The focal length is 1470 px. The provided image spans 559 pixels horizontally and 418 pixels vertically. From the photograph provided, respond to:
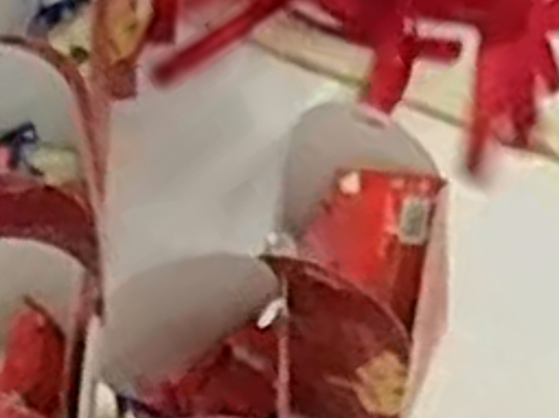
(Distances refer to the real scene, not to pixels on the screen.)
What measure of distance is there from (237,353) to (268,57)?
26.1 cm

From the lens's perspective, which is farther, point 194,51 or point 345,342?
point 194,51

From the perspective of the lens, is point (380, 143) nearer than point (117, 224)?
Yes

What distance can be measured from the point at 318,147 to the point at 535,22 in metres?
0.11

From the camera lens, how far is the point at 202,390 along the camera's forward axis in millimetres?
576

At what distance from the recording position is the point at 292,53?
79.4 cm

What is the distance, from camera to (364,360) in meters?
0.59

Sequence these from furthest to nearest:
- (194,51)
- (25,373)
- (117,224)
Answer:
(194,51) > (117,224) > (25,373)

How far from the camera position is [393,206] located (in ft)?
2.02

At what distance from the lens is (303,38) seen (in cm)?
79.9

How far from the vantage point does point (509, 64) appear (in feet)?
2.08

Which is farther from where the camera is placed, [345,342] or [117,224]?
[117,224]

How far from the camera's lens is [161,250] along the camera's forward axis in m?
0.72

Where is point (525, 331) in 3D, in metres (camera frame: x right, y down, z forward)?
(0.111, 0.056, 0.683)

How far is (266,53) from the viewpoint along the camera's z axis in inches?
31.27

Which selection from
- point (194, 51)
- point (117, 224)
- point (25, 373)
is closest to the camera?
point (25, 373)

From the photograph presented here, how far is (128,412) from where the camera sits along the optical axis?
55.3 cm

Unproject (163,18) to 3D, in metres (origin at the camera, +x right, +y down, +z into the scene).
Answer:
(-0.064, -0.106, 0.819)

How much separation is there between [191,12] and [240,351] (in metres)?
0.29

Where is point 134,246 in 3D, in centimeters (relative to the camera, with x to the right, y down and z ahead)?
(-7.1, 1.8, 72.0)

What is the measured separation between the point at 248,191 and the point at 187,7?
139mm

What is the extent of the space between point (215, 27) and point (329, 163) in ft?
0.66

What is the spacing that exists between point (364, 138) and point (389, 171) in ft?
0.06
